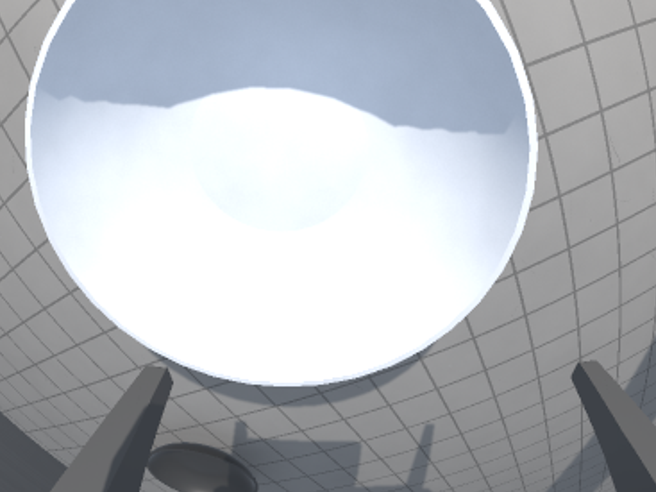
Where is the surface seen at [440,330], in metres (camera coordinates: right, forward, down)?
(0.044, 0.149, 0.033)

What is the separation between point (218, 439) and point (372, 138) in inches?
9.82

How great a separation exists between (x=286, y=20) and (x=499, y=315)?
18.5 centimetres

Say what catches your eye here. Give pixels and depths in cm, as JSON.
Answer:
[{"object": "bowl", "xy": [281, 140], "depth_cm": 15.8}]

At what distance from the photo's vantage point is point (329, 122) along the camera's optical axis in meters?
0.154

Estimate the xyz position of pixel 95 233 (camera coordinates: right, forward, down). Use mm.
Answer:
(-97, 147, -5)

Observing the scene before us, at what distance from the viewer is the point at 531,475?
324mm

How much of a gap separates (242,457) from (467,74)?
309mm

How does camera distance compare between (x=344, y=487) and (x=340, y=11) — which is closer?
(x=340, y=11)

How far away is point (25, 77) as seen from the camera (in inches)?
5.62

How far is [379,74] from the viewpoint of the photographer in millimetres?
141

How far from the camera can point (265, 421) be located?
26.1 cm

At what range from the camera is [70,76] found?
11.1 centimetres

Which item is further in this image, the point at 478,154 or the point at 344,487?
the point at 344,487

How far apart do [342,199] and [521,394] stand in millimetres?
199

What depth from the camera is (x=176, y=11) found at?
0.117 metres

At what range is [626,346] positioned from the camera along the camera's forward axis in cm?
23.0
